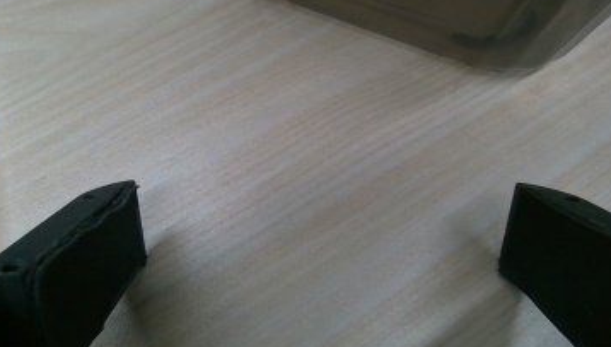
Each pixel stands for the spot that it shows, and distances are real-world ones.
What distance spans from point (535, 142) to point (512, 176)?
0.02 meters

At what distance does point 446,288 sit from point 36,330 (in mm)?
90

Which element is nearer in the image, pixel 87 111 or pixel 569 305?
pixel 569 305

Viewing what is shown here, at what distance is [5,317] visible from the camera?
0.05m

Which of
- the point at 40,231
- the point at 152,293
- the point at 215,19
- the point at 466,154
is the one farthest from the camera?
the point at 215,19

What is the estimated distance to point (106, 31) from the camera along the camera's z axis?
0.13 m

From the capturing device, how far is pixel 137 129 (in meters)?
0.12

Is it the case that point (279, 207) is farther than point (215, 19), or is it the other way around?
point (215, 19)

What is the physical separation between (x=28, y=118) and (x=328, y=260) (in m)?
0.11

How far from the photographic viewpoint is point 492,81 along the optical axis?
12.9 cm

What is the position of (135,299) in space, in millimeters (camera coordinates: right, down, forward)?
(-44, 33, 94)

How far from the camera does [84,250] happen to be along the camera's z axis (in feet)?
0.21

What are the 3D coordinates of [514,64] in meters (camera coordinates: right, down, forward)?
(0.073, -0.038, 0.132)

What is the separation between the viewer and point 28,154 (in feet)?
0.36

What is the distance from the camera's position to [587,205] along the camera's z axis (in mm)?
73

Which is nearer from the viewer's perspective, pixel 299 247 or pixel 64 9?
pixel 299 247

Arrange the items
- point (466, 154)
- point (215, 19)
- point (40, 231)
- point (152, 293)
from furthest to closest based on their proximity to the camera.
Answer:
1. point (215, 19)
2. point (466, 154)
3. point (152, 293)
4. point (40, 231)

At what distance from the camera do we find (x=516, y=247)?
0.08 metres

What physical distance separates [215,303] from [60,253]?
0.04 metres

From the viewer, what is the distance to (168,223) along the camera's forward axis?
103 millimetres

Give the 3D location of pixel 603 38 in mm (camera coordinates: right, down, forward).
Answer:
(108, -49, 139)

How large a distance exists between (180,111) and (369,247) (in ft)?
0.24
